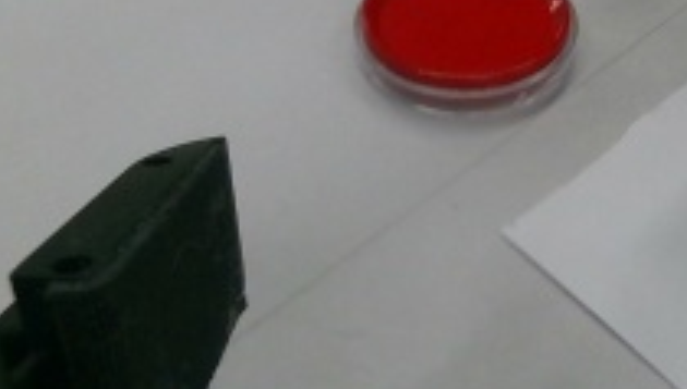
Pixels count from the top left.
the surface at (27,246) camera distance	23.2 cm
the surface at (332,99) camera distance	25.8 cm
the surface at (669,47) camera distance	25.7 cm
